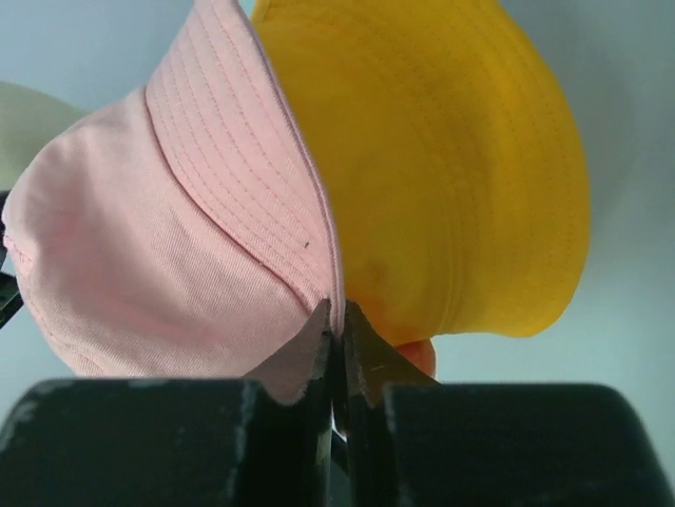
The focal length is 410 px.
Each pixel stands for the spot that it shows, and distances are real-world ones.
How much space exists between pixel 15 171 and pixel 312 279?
0.393m

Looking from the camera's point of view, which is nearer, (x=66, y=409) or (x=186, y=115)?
(x=66, y=409)

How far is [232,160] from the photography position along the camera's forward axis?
150 millimetres

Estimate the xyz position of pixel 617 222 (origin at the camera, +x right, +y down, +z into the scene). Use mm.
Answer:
(153, -19, 227)

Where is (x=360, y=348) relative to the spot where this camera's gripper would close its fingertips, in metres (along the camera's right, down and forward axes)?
(0.005, 0.004, -0.053)

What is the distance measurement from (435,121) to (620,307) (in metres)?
0.149

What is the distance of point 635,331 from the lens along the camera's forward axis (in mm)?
223

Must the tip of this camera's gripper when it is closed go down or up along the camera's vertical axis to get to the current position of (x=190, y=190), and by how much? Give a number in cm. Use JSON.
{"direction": "up", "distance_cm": 4.2}

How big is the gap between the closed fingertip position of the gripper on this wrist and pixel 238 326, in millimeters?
38

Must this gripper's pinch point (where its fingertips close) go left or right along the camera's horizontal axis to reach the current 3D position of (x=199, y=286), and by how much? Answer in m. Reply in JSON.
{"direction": "left", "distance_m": 0.053}

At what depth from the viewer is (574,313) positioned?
25.2 cm

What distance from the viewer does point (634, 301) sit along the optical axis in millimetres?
222

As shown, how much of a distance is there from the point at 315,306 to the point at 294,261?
0.017 metres

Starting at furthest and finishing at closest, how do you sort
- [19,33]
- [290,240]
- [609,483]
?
[19,33], [290,240], [609,483]

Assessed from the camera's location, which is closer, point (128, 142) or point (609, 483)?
point (609, 483)

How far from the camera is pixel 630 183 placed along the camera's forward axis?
0.220m

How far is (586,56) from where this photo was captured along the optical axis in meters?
0.233

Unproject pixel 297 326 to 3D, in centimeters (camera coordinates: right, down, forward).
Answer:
(-1.6, 2.5, 14.6)

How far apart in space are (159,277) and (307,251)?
0.064 metres

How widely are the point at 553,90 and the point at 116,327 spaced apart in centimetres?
21.4

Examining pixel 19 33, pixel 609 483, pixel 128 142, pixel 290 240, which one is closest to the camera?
pixel 609 483

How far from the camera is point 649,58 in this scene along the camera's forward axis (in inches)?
8.19

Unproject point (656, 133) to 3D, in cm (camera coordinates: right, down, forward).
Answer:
(16.0, -6.3, 20.8)

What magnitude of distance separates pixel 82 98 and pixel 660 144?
812 mm

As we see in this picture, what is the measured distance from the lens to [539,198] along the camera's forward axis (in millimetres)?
198

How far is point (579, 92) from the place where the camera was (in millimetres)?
238
